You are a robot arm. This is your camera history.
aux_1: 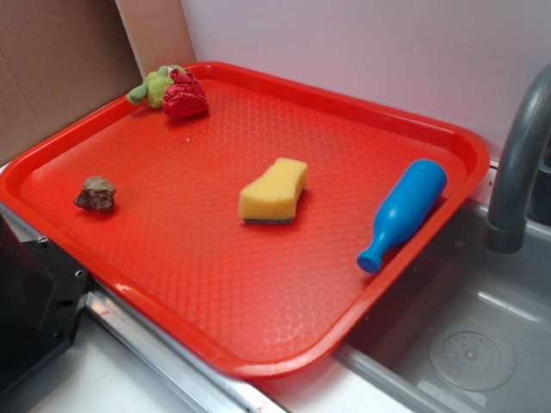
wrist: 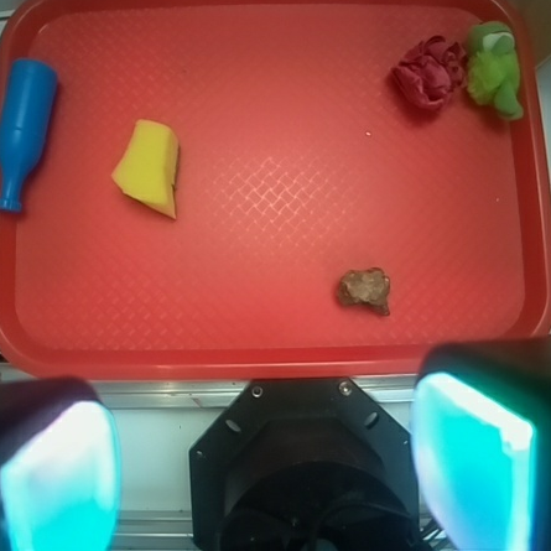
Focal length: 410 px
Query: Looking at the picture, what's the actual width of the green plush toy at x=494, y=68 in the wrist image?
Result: My estimate is 3.4 centimetres.
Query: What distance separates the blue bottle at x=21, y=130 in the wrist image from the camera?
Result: Estimated at 27.2 centimetres.
